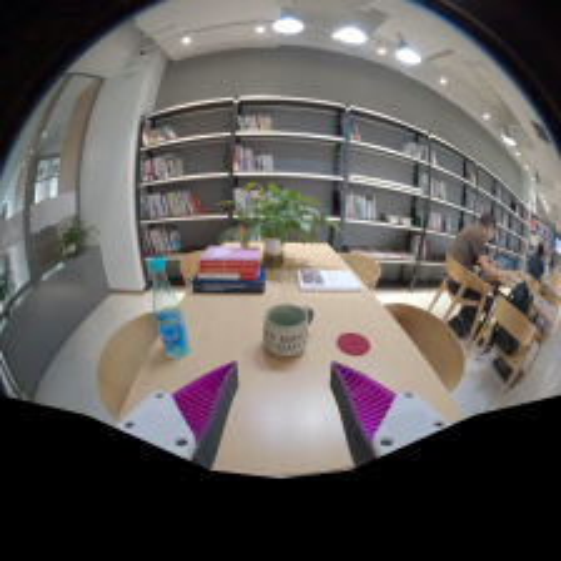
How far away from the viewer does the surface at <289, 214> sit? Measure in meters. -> About 0.796 meters.
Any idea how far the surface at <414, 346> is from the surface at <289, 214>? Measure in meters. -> About 0.620 meters.
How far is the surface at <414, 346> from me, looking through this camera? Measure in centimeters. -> About 49.0 centimeters.
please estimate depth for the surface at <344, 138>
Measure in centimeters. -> About 171.9 centimeters.
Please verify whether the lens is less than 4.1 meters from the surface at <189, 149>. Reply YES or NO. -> YES.
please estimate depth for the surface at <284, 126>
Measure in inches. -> About 74.5 inches.
